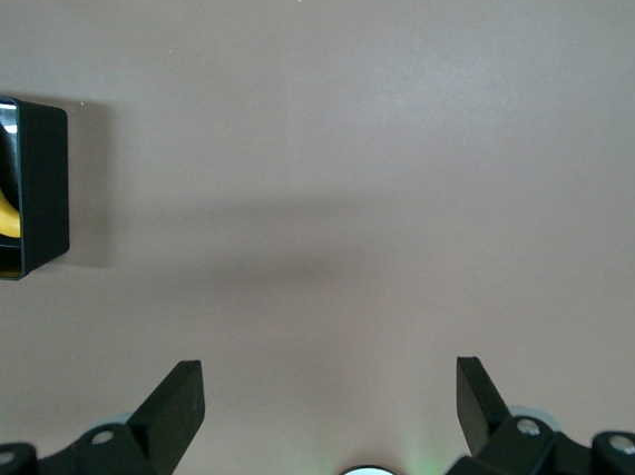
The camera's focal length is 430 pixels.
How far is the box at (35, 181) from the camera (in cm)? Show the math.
Actual size ≈ 22.4 cm
Edges: (35, 104), (35, 269)
Size in pixels = 269 − 104 = 165 px
Distance = focal length × actual size / size in pixels = 430 × 22.4 / 165 = 58.4 cm
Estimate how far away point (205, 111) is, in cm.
62.6
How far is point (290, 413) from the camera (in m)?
0.707
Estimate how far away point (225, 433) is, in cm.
71.8
